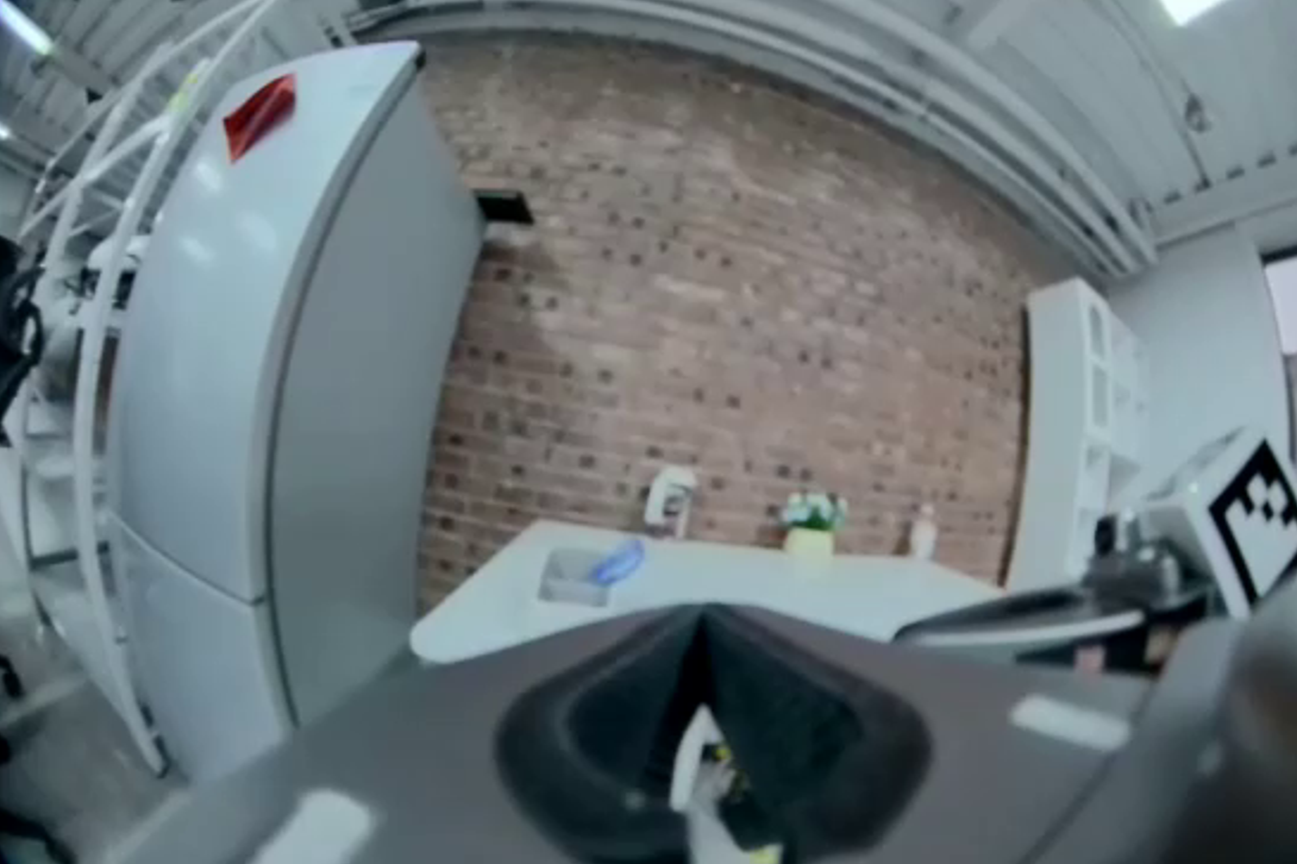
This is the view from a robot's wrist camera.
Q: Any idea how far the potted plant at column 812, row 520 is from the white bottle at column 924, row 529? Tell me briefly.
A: They're about 443 mm apart.
